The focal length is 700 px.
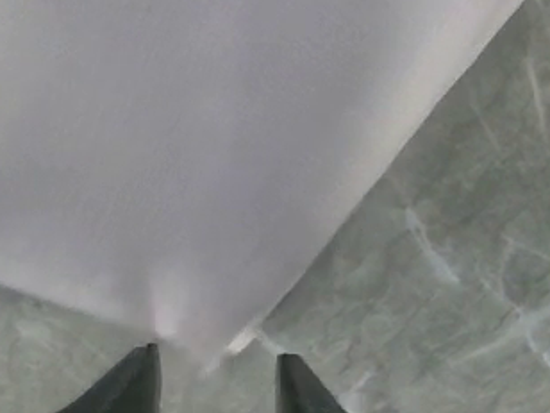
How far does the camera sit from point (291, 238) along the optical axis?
148mm

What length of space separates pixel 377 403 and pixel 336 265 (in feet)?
0.182

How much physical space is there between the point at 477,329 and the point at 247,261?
6.3 cm

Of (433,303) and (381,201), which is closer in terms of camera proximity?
(381,201)

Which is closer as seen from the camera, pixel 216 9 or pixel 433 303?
pixel 216 9

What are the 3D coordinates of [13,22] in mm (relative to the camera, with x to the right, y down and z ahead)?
(-42, -29, 114)

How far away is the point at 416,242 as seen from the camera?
5.99 inches

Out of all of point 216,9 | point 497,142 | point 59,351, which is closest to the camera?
point 216,9

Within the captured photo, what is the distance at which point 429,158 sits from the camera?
13.8cm

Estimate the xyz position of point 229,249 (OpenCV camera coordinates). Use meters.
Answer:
(-0.010, 0.009, 0.149)

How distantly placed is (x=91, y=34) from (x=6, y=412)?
11.1cm

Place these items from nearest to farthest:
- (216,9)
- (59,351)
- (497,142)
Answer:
(216,9) → (497,142) → (59,351)

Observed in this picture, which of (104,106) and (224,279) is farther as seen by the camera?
(224,279)

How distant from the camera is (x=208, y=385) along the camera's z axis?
17.8 centimetres

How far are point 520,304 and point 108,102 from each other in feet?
0.350

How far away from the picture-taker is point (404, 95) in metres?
0.129

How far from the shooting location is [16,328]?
159 mm

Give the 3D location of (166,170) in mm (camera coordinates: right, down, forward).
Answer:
(-21, -7, 134)

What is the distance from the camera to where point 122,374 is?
4.78 inches

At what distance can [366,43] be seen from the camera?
0.122 meters

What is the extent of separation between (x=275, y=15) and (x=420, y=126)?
0.035m

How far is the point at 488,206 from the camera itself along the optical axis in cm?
14.7

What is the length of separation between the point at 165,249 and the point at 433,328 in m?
0.069
